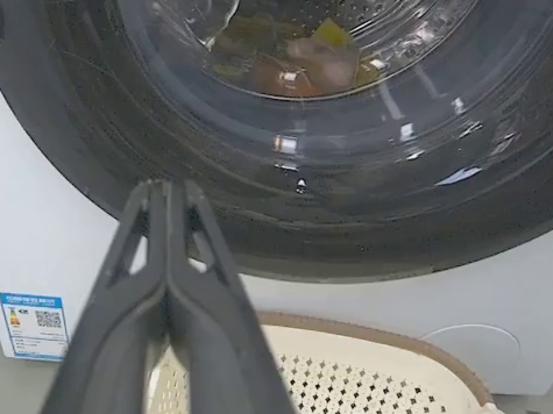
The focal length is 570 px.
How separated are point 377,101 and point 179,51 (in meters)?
0.165

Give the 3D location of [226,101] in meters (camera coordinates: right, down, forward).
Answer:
(-0.043, -0.088, 0.473)

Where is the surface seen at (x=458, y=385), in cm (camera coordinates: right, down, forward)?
(15.9, 16.0, 56.1)

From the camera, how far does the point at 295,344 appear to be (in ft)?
1.945

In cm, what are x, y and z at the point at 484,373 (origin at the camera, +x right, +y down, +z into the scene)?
(21.8, 17.8, 67.1)

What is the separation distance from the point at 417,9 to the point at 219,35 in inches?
5.89

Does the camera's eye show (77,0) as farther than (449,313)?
No

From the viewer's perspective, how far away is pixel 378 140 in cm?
48.4

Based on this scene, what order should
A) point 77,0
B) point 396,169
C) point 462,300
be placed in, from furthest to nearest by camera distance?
point 462,300, point 396,169, point 77,0

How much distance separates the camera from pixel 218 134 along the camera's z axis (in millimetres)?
467

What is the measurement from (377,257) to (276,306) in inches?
5.49

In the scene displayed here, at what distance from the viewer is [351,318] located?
0.604 meters

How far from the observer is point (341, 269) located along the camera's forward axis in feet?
1.639

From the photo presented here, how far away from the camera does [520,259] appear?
0.559 meters

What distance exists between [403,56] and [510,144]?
10.1cm

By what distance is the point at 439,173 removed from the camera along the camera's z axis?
18.04 inches

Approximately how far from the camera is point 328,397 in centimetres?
62.7

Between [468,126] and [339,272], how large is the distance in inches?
6.11

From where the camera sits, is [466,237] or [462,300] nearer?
[466,237]

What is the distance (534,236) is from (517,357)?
0.223 metres

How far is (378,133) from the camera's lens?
0.486 meters

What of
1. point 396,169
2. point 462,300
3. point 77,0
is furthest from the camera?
point 462,300

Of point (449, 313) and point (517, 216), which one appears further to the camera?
point (449, 313)
